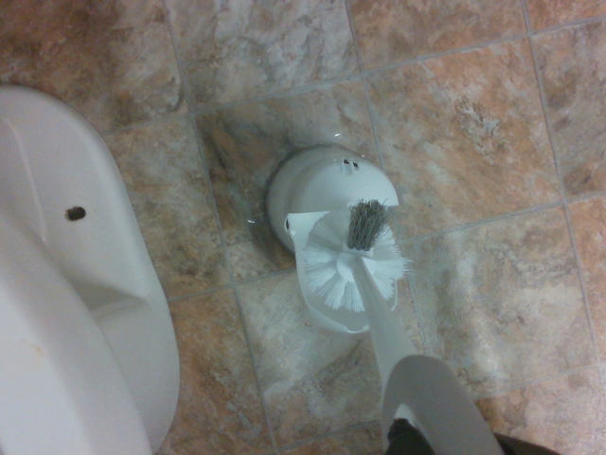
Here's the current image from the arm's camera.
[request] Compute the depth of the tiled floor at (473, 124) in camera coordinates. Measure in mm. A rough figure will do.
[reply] 667 mm
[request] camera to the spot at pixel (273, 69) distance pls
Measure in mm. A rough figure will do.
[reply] 651 mm
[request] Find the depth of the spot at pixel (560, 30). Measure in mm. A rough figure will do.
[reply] 674 mm
